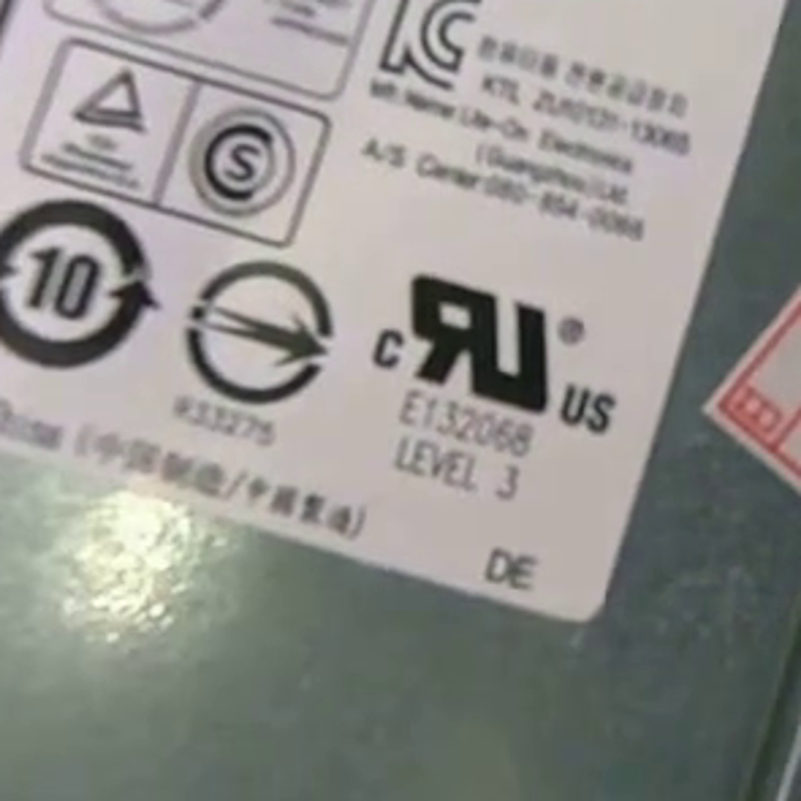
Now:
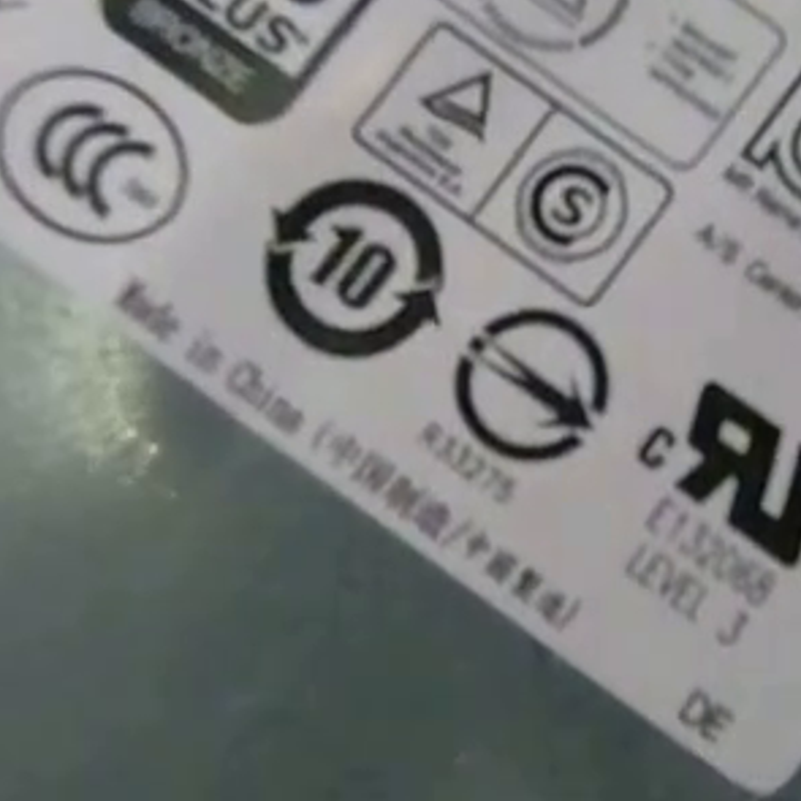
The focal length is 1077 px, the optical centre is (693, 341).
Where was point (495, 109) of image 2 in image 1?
[145, 101]
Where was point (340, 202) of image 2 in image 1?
[30, 229]
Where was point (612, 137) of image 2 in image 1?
[258, 90]
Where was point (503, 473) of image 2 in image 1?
[259, 418]
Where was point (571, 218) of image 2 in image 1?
[245, 174]
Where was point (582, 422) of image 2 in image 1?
[315, 349]
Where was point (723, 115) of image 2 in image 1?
[352, 38]
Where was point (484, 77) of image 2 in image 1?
[125, 75]
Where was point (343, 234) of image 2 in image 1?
[43, 257]
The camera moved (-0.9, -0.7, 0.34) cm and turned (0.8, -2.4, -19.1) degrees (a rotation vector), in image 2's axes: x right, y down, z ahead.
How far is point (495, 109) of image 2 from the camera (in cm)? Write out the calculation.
Same point in image 1: (145, 101)
Lens distortion: small
Corrected for the turn = (145, 101) rotated by (-0.8, 2.4, 19.1) degrees = (305, -34)
Parallax in x = 305 - 495 = -190 px
Pixels from centre = 305 - 693 = -388 px
Depth = (focal length * move right - pixels from centre * move ahead) / parallax = (1077 * (-0.9) - (-388) * 0.34) / (-190) = (-969.3 - (-131.92)) / (-190) = -837.38 / (-190) = 4.4 cm
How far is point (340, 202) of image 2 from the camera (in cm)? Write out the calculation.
Same point in image 1: (30, 229)
Lens distortion: too large to triangulate
Depth by eye ≈ 4.2 cm
